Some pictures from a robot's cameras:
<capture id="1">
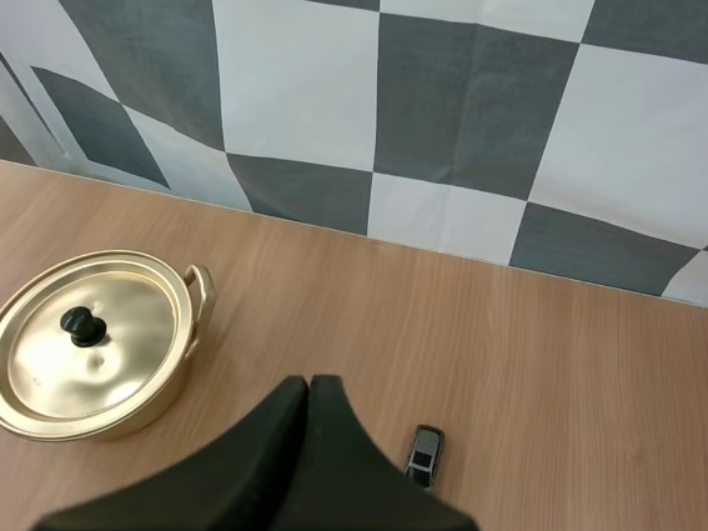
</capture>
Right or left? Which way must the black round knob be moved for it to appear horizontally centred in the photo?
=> right
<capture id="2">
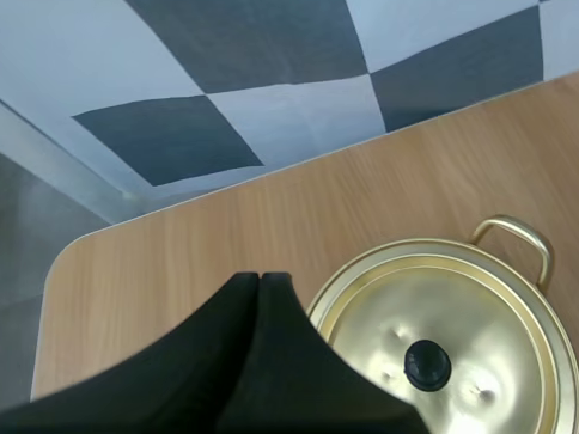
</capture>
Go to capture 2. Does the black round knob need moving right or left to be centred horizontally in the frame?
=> left
